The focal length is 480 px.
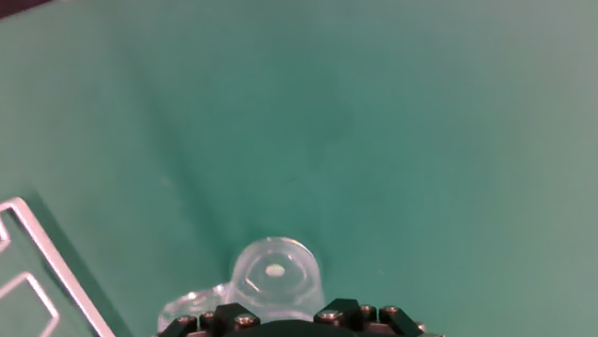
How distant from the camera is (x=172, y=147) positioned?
1.238ft

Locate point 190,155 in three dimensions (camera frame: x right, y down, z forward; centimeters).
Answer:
(-8.6, -1.1, 38.0)

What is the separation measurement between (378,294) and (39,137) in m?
0.31

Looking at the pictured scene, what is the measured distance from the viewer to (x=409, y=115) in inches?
14.95

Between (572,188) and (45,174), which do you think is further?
(572,188)

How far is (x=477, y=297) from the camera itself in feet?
1.40

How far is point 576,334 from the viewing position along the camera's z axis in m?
0.44

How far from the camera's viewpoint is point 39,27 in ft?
1.15

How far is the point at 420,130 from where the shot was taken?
38.3cm

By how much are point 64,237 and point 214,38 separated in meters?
0.20

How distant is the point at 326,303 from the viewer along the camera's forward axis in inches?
16.54

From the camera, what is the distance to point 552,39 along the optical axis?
36.9 centimetres

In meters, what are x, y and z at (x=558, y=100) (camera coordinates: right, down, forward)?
(0.202, -0.053, 0.382)

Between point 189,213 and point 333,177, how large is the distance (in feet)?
0.40

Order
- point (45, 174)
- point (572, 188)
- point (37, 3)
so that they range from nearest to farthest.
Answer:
point (37, 3) < point (45, 174) < point (572, 188)

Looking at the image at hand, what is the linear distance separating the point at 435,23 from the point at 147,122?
0.23 m

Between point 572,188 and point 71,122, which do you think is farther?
point 572,188

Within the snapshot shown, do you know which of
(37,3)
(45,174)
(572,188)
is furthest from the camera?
(572,188)

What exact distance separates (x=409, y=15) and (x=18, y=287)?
0.38 m

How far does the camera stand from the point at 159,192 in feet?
1.27

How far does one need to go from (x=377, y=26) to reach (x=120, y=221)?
25.4 centimetres

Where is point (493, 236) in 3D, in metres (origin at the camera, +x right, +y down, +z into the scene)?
(0.165, 0.058, 0.411)

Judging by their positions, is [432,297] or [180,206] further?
[432,297]
